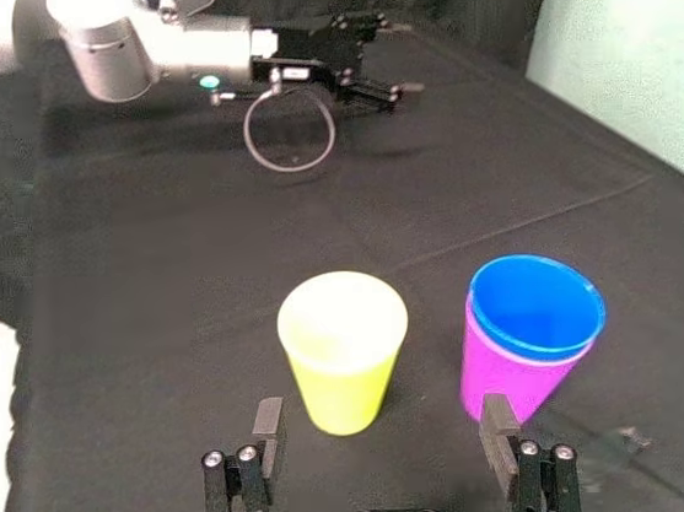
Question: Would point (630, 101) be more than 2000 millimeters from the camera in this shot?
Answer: No

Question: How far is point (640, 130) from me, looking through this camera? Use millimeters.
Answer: 816 millimeters

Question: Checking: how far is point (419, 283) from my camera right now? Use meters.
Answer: 0.375 meters

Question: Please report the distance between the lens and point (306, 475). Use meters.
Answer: 0.265 meters

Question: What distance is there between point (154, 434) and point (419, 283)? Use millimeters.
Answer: 211 millimeters

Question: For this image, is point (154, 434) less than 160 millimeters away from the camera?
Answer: No

